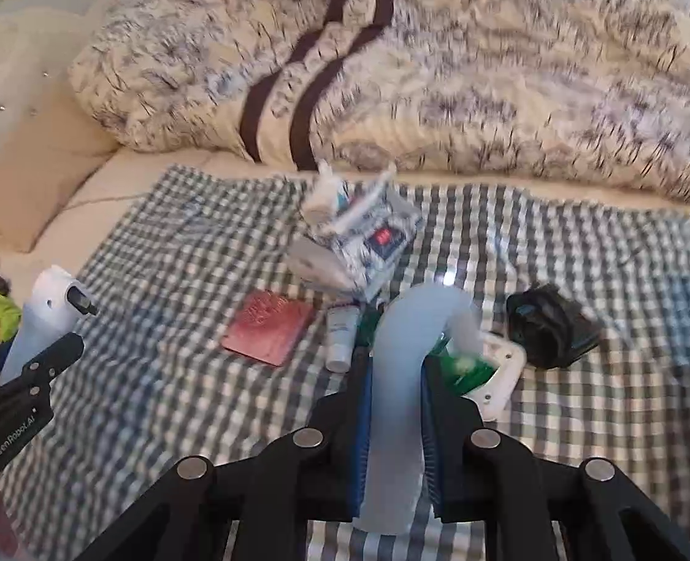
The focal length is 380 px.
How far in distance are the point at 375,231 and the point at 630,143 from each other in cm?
31.5

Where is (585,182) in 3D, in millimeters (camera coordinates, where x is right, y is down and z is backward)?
(277, -114, -366)

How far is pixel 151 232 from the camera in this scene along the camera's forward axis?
46.4cm

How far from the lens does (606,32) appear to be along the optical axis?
433 mm

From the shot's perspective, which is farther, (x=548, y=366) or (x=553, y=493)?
(x=548, y=366)

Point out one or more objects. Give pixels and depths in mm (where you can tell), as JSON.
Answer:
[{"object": "patterned duvet", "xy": [457, 59], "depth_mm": 510}, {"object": "red booklet", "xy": [268, 326], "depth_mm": 336}, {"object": "small white tube", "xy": [341, 335], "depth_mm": 306}, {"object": "cloth", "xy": [641, 286], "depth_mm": 274}, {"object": "green-and-white pack", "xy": [481, 369]}, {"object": "blue-white pouch", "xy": [362, 237], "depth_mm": 316}]

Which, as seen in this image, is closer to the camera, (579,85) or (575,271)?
(575,271)

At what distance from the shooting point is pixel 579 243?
0.323 meters

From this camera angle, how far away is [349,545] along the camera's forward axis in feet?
0.667

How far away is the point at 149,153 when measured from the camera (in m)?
0.646

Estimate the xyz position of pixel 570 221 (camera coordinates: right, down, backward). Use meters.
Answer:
(0.234, -0.061, -0.343)

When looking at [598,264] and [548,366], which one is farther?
[598,264]

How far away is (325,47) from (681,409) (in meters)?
0.687

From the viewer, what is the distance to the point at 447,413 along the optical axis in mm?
86

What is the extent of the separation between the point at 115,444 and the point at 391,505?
28.2 centimetres

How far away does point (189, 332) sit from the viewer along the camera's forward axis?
1.135 ft

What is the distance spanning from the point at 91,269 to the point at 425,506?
0.486 m

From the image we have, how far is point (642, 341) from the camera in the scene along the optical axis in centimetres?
24.3
